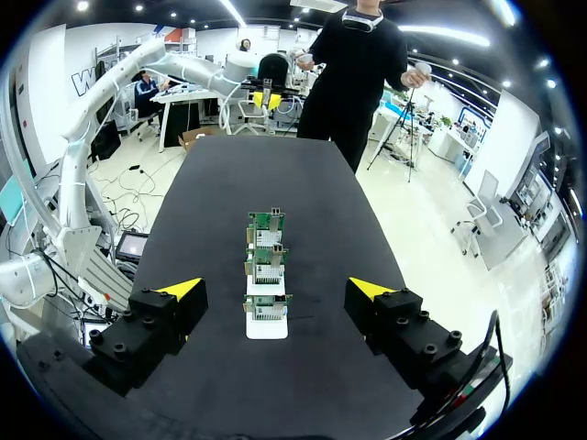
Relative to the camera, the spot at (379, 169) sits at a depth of 2.37 m.
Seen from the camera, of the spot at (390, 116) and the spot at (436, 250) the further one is the spot at (390, 116).
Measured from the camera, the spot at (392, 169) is 2.44 m away.
